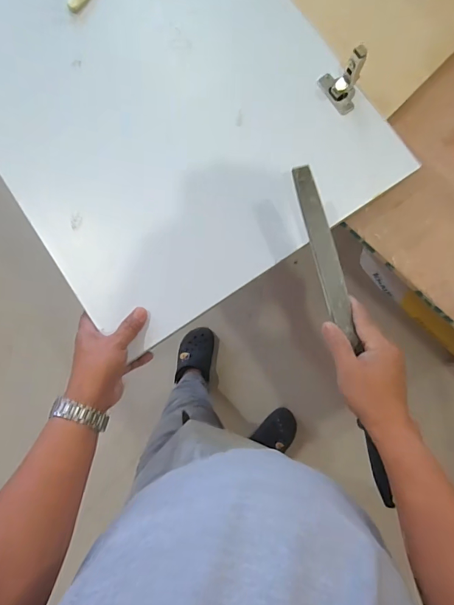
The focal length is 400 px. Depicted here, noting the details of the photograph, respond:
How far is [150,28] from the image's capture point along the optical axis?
558mm

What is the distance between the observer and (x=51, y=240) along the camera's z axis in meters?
0.516

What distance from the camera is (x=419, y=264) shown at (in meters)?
0.541

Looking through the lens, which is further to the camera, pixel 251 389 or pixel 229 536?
pixel 251 389

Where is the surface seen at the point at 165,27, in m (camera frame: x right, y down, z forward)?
(-0.086, -0.384, 0.555)

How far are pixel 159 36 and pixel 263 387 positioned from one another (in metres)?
1.006

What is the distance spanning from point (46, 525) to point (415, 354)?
4.119 ft

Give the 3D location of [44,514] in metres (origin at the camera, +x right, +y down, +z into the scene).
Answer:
(-0.159, 0.185, 0.344)

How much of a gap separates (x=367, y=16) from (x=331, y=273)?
0.418 metres

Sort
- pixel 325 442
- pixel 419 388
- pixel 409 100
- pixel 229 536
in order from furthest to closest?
pixel 419 388 > pixel 325 442 > pixel 409 100 > pixel 229 536

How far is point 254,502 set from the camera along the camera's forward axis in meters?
0.312

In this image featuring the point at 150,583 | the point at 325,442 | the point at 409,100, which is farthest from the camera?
the point at 325,442

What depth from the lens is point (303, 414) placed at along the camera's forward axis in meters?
1.234

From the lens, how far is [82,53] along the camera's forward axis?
1.829 feet

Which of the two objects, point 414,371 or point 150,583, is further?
point 414,371

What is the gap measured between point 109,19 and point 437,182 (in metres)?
0.520

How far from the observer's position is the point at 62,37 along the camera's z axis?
1.828 ft

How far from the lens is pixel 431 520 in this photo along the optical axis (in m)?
0.360

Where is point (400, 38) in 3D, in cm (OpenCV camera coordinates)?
(25.3, -38.5, 57.5)

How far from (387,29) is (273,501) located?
64.8 cm

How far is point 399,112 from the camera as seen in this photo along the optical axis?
21.94 inches

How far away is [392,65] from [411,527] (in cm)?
59.1

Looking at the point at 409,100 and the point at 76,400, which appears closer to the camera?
the point at 76,400
